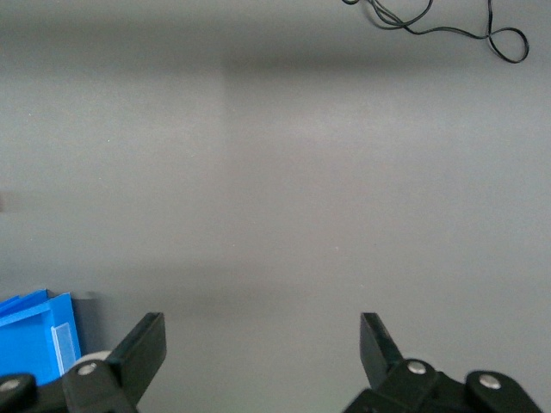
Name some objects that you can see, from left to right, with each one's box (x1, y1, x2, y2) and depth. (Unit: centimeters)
1. blue plastic bin: [0, 290, 81, 385]; 58.1 cm
2. black cable: [342, 0, 529, 64]; 57.4 cm

